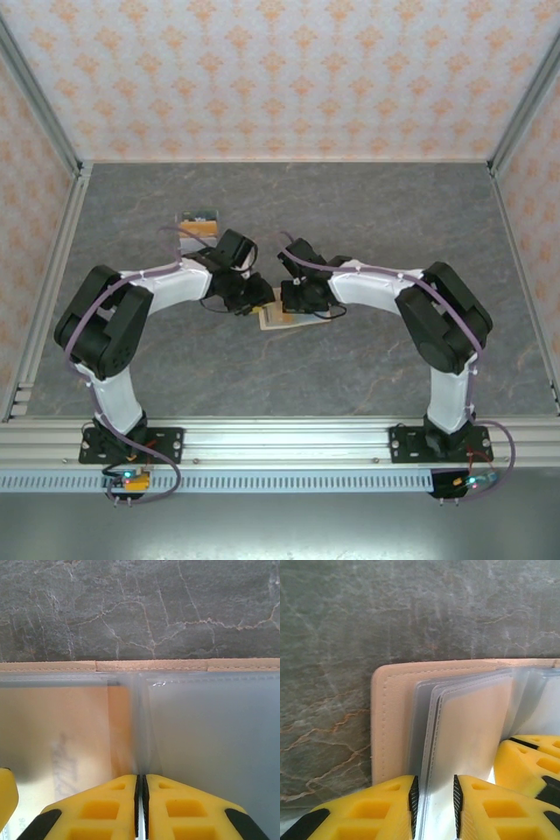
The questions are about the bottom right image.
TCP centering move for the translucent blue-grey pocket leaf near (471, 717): right: 1.5 cm, up: 2.2 cm
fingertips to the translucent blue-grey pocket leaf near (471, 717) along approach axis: 1.8 cm
